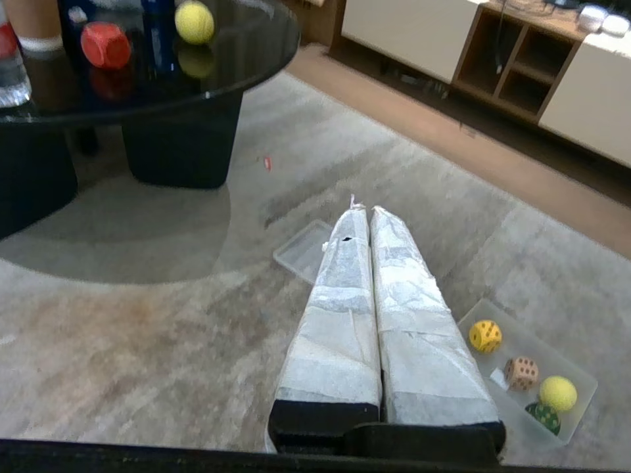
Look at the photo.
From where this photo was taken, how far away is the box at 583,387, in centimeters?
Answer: 81.0
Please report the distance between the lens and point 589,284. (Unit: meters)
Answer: 1.121
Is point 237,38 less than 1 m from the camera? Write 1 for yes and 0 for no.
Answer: 1
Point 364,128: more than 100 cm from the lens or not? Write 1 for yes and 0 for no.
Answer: 1
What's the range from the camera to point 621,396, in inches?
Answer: 34.5
